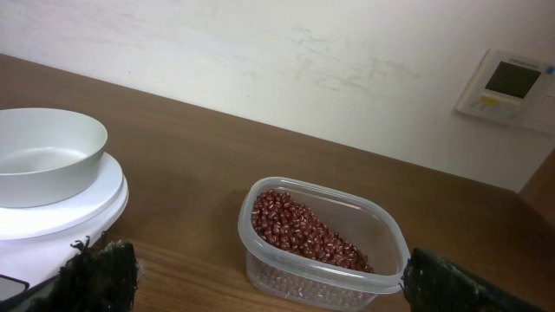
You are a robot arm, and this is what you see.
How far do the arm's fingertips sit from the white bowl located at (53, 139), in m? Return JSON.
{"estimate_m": 0.328}
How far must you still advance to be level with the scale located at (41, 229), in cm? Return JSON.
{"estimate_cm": 11.4}
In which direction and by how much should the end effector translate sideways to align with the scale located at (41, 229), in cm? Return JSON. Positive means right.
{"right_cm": -19.8}
